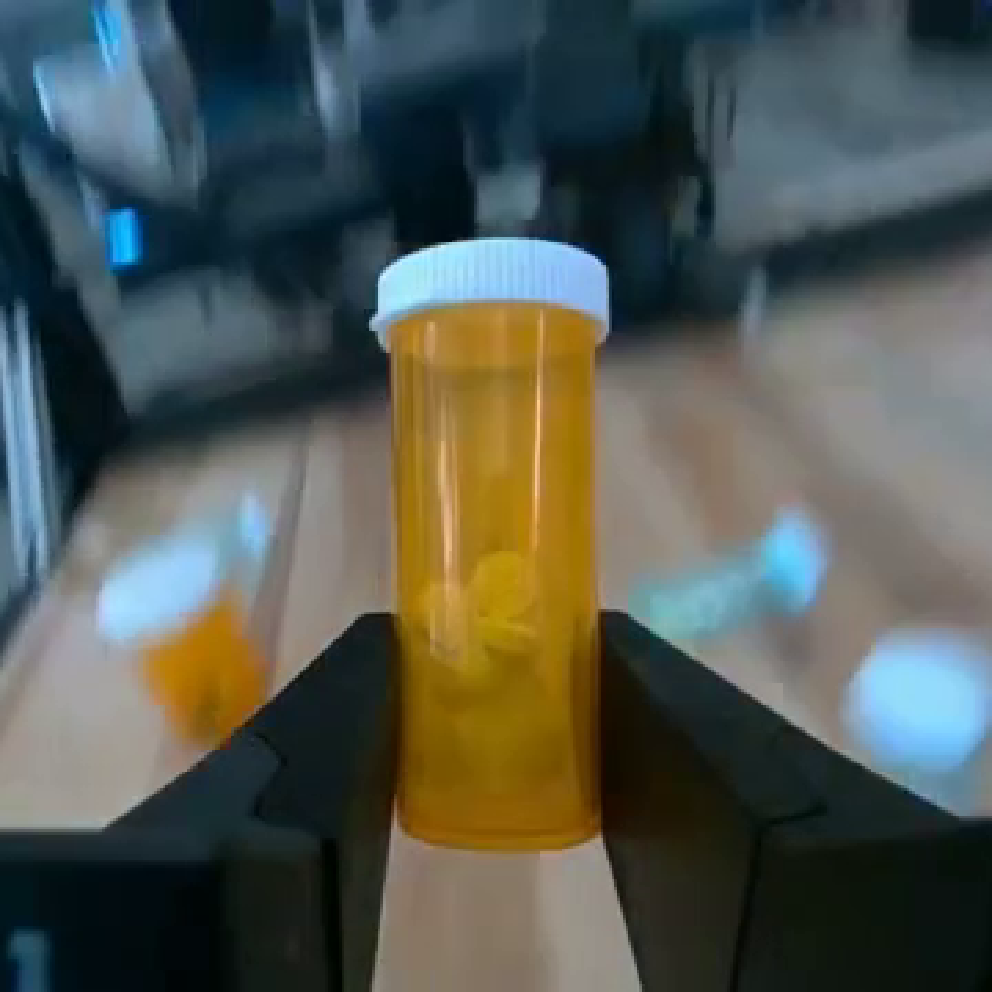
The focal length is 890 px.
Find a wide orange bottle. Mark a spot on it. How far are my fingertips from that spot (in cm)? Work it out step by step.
Where the fingertips would meet: at (486, 653), depth ≈ 10.9 cm
Wide orange bottle: at (491, 304), depth ≈ 9.5 cm
Forward = object depth − fingertip depth = 9.5 − 10.9 = -1.4 cm
Right of the fingertips ≈ -0.1 cm
Down from the fingertips ≈ -3.9 cm
Distance = √(forward² + right² + down²) = √((-1.4)² + (-0.1)² + (-3.9)²) = 4.1 cm
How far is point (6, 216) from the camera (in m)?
0.500
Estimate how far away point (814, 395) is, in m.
0.417
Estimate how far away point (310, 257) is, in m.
0.530
